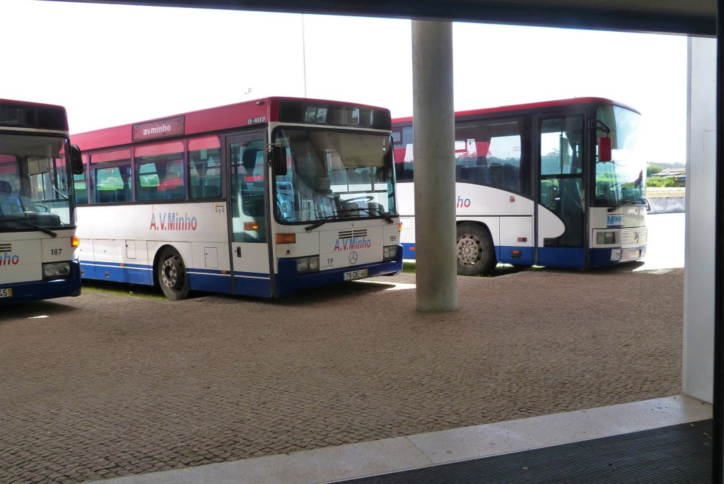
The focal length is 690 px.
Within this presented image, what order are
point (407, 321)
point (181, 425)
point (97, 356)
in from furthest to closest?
point (407, 321) > point (97, 356) > point (181, 425)

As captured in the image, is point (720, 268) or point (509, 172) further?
point (509, 172)

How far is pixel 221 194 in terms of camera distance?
10734mm

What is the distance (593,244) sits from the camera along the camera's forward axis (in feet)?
41.3

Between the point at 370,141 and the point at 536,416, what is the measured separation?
677 cm

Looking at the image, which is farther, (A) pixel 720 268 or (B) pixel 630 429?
(B) pixel 630 429

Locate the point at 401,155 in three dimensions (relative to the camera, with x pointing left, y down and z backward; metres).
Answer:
(-0.88, -1.90, -15.24)

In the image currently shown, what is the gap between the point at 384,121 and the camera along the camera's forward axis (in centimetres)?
1131

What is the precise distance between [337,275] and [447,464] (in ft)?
21.4

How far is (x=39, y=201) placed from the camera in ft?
32.6

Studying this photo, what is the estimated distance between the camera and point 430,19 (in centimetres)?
405

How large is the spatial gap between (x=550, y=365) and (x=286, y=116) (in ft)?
17.9

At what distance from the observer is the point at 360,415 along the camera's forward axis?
5.15 meters

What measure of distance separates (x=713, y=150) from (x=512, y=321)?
4.05 metres

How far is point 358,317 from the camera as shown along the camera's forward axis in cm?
927

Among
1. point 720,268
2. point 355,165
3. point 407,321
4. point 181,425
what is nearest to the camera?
point 720,268

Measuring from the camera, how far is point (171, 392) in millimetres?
5914

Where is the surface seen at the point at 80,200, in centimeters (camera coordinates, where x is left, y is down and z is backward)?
(555, -82, -1362)

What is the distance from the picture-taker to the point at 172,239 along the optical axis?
11.6 m

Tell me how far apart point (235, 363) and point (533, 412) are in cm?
311

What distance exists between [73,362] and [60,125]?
14.7 ft

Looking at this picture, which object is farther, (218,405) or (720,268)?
(218,405)

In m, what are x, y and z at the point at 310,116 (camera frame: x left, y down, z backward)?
(0.77, -1.85, -10.24)
